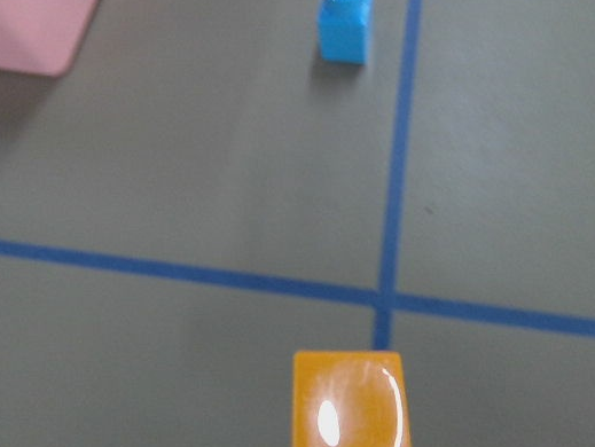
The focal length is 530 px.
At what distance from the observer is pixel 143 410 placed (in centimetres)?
29.5

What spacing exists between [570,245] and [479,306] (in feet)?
0.207

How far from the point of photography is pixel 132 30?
394 mm

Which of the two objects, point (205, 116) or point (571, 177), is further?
point (205, 116)

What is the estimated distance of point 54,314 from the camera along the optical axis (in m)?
0.322

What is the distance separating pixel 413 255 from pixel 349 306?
48 millimetres

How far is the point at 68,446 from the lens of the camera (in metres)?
0.294

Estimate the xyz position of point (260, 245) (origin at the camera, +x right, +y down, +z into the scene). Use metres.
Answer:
(-0.022, 0.013, 0.321)

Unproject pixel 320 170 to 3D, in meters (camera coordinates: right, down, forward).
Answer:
(0.015, -0.034, 0.334)

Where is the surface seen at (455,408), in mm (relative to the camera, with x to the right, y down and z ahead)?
(82, 95, 276)

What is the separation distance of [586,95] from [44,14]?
35.8 cm

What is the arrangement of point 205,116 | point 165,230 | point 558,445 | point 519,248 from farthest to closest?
point 205,116, point 165,230, point 519,248, point 558,445

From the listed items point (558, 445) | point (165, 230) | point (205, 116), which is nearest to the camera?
point (558, 445)

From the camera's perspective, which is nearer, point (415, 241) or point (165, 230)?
point (415, 241)

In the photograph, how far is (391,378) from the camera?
15.1 centimetres

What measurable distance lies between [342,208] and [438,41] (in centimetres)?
13.8

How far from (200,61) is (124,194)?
0.110 metres

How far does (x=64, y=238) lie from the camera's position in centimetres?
33.9

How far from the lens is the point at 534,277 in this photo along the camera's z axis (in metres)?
0.294

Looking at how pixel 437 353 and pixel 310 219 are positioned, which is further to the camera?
pixel 310 219

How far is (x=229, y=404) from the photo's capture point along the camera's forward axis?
29.1cm

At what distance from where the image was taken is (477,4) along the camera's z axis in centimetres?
36.4
